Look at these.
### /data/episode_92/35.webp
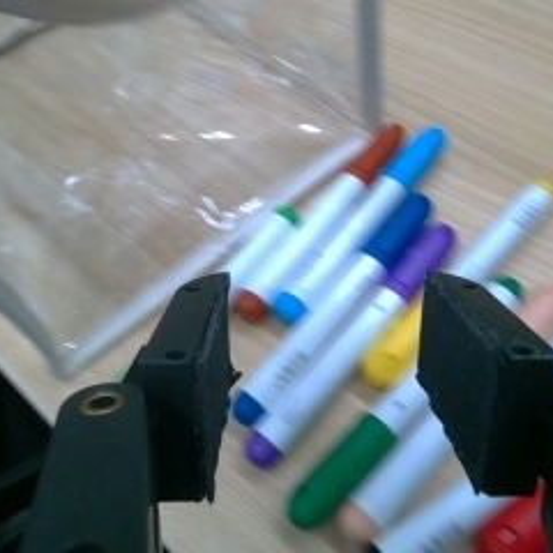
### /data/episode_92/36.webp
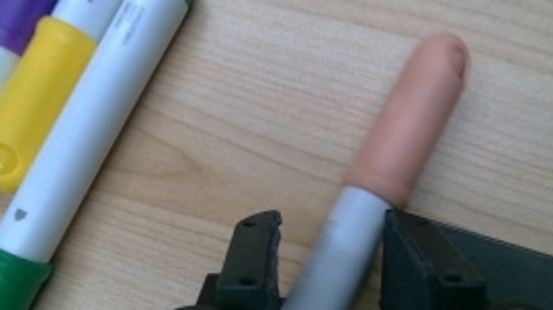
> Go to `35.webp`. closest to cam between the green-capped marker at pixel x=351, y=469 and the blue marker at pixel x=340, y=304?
The green-capped marker
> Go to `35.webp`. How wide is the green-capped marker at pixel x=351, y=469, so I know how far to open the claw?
About 0.6 in
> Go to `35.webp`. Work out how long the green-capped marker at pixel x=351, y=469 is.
About 1.9 in
